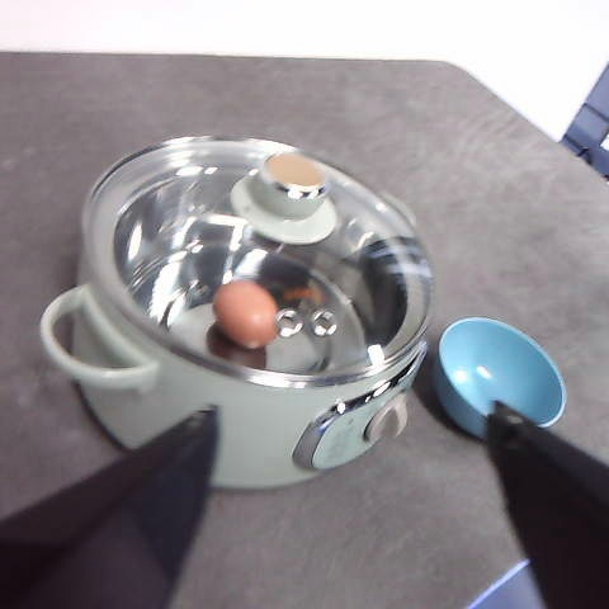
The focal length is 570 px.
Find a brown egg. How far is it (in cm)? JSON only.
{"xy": [245, 307], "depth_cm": 41.8}
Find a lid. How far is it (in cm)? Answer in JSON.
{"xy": [190, 216], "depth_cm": 43.8}
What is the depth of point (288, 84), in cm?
89.2
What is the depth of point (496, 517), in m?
0.457
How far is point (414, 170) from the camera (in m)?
0.821
